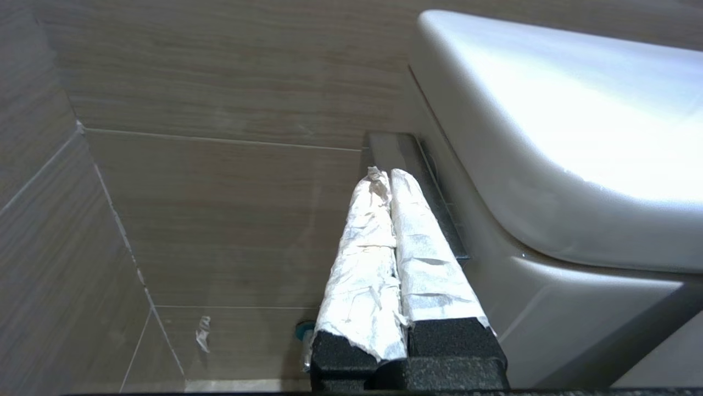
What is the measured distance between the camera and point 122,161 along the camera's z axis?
34.1cm

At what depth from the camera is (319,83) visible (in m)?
0.31

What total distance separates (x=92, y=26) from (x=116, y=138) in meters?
0.10

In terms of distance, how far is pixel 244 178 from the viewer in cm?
37.7

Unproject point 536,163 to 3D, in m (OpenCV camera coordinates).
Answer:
(0.047, -0.010, 0.092)

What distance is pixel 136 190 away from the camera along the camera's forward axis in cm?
36.8

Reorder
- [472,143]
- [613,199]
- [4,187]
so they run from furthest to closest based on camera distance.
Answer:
[4,187] > [472,143] > [613,199]

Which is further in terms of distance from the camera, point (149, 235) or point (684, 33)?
point (149, 235)

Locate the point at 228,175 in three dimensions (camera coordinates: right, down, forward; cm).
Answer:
(-13.1, -2.9, 37.2)

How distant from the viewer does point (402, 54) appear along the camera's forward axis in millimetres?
305

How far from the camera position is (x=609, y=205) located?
0.09 m

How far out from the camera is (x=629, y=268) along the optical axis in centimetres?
9.6

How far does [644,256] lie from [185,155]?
35.4cm

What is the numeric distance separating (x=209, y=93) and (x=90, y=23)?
0.09 m

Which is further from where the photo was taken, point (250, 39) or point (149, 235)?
point (149, 235)

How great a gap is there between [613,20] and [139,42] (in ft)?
1.28

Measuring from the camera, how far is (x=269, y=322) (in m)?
0.59
